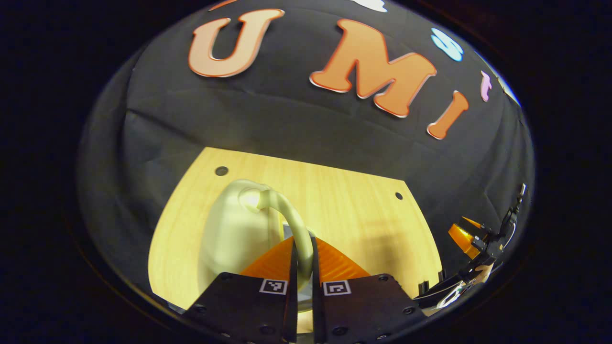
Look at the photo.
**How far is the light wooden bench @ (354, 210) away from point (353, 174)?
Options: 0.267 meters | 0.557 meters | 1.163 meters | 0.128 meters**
0.267 meters

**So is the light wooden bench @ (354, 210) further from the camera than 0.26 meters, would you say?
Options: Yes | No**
Yes

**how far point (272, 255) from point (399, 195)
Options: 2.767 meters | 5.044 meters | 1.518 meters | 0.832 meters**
0.832 meters

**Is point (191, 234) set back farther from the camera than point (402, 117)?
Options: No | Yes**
No

